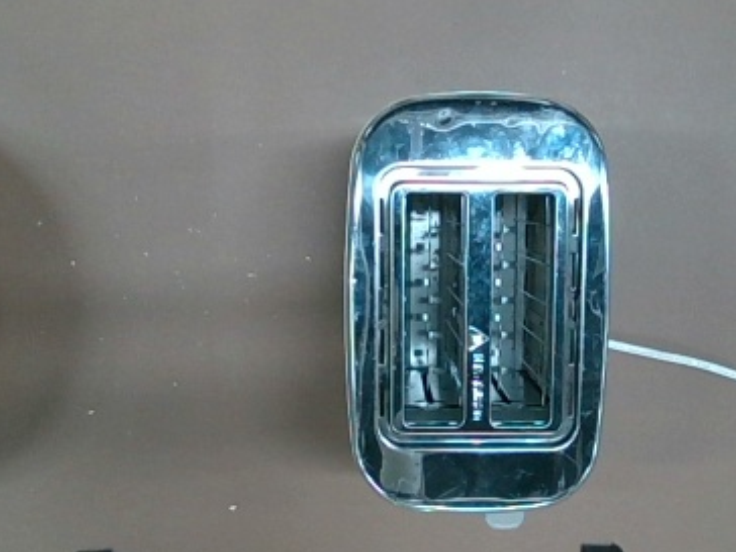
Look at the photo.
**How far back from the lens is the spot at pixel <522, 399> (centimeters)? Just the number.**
51.1

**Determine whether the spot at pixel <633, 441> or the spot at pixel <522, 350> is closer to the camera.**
spot at pixel <522, 350>

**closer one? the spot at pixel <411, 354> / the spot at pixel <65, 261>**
spot at pixel <411, 354>

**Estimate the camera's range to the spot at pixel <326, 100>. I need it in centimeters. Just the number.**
62.4

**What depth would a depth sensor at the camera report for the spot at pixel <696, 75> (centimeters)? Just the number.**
61.6

